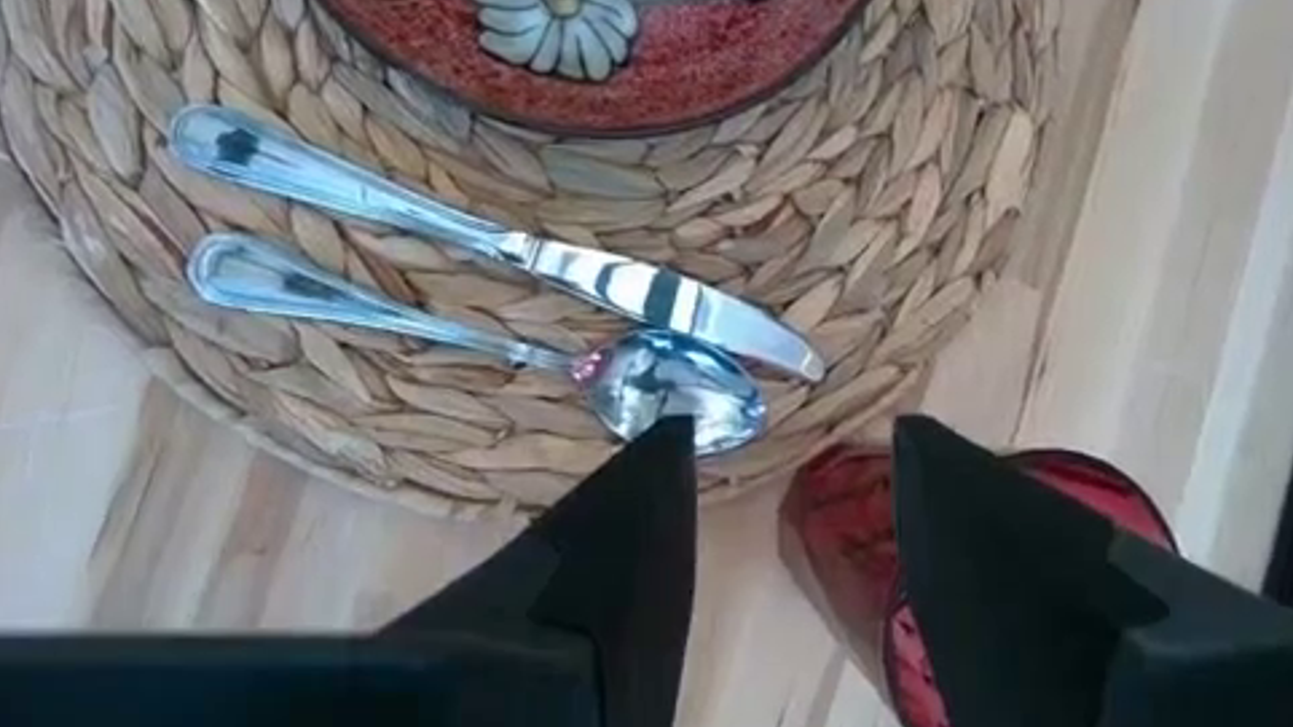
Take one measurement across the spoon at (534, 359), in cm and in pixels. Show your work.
Physical size ≈ 17.8 cm
Endpoints: (190, 281), (766, 412)
Apparent size = √((766 − 190)² + (412 − 281)²) = 591 px
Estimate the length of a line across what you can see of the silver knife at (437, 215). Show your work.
Physical size ≈ 21.0 cm
Endpoints: (172, 125), (809, 343)
Apparent size = √((809 − 172)² + (343 − 125)²) = 673 px
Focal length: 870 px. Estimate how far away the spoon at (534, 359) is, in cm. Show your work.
Depth = focal length × physical size ÷ apparent size = 870 × 17.8 ÷ 591 = 26.2 cm
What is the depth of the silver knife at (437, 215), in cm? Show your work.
Depth = focal length × physical size ÷ apparent size = 870 × 21.0 ÷ 673 = 27.1 cm
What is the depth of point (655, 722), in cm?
7.9
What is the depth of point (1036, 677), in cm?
6.9
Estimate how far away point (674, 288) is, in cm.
28.9
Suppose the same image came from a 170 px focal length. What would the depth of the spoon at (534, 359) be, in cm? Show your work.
Depth = focal length × physical size ÷ apparent size = 170 × 17.8 ÷ 591 = 5.1 cm
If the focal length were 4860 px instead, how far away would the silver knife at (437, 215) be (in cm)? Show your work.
Depth = focal length × physical size ÷ apparent size = 4860 × 21.0 ÷ 673 = 151.6 cm
